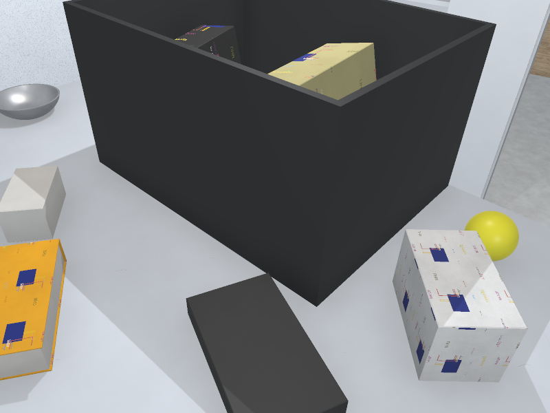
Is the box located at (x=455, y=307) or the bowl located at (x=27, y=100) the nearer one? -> box
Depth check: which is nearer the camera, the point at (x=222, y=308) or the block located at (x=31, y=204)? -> point at (x=222, y=308)
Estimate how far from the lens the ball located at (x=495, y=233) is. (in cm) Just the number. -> 50.5
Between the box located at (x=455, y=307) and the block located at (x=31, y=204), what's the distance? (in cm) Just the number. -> 45.2
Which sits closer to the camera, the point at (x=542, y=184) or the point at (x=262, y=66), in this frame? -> point at (x=262, y=66)
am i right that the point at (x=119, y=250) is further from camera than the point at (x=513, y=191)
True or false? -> false
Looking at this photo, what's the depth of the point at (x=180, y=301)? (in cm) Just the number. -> 48.1
